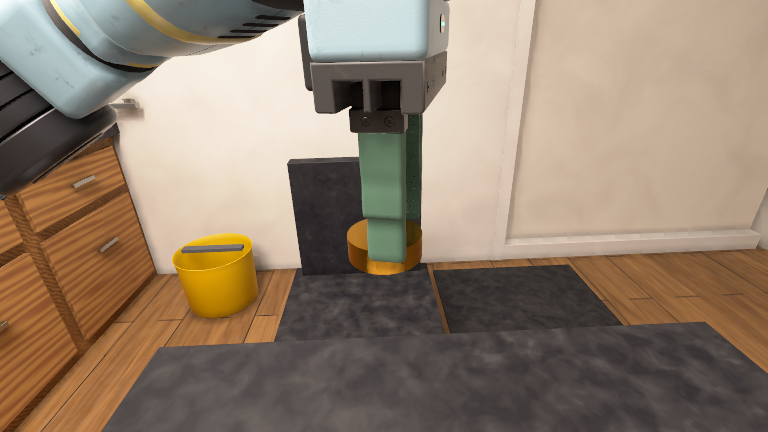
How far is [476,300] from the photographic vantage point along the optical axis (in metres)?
1.90

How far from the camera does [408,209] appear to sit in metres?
0.25

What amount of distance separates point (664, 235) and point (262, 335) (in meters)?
2.42

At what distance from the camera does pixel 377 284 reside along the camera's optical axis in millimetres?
1262

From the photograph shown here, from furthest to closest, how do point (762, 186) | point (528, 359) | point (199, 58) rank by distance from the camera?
1. point (762, 186)
2. point (199, 58)
3. point (528, 359)

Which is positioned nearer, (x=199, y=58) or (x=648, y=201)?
(x=199, y=58)

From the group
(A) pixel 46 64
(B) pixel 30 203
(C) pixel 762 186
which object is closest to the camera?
(A) pixel 46 64

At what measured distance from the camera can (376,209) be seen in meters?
0.19

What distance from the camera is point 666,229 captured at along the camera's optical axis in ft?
7.66

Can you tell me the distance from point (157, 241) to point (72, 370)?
30.05 inches

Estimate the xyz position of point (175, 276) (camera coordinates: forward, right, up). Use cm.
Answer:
(221.3, -124.4, -36.1)

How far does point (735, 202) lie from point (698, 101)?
75.2cm

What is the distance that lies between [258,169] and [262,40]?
2.081ft

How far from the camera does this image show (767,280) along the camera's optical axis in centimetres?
202.5

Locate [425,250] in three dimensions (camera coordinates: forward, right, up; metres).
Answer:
(2.240, 0.251, -0.208)

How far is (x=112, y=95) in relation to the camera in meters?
0.24

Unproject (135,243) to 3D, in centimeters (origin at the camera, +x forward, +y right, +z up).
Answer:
(200.6, -134.4, -14.9)

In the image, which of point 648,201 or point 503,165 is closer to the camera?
point 503,165

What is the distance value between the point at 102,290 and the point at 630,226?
293.8cm

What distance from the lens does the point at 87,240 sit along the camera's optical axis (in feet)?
5.49

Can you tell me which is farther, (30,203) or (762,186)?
(762,186)

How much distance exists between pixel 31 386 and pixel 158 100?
129.7 cm

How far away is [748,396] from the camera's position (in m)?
0.52
